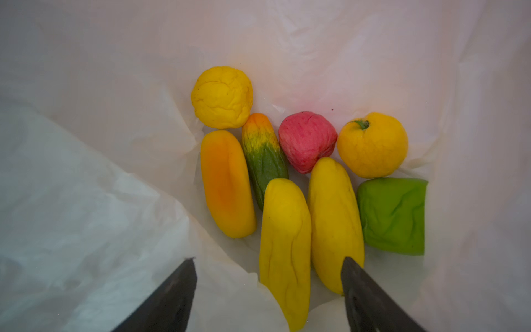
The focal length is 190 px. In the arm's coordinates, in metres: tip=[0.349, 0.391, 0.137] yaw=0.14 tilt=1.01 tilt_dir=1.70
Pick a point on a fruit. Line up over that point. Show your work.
Fruit: at (305, 140)
Going straight down, the gripper lands at: (264, 273)
Offset right in the image ~ 0.045 m
Offset up in the image ~ 0.117 m
Image right, in the arm's axes = (cos(yaw), sin(yaw)) = (cos(0.14), sin(0.14)) = (0.990, 0.140)
Image up, in the arm's axes = (-sin(yaw), cos(yaw)) = (-0.140, 0.990)
Move = offset right * image right + offset up * image up = 0.045 * (0.990, 0.140) + 0.117 * (-0.140, 0.990) = (0.028, 0.122) m
Target = tip + move = (0.349, 0.391) + (0.028, 0.122) = (0.377, 0.513) m
Length of the move = sqrt(0.028**2 + 0.122**2) = 0.125 m
Lined up to begin with (within 0.02 m)? 0.125 >= 0.02, so no
